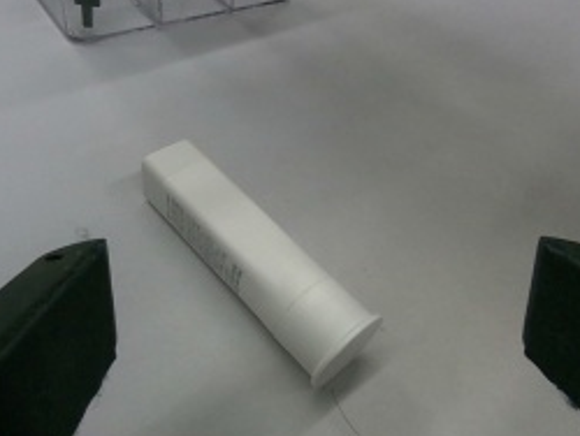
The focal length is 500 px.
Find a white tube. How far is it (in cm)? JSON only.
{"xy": [254, 258], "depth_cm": 14.3}
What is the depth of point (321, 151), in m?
0.208
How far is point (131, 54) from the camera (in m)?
0.227
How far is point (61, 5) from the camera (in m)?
0.216
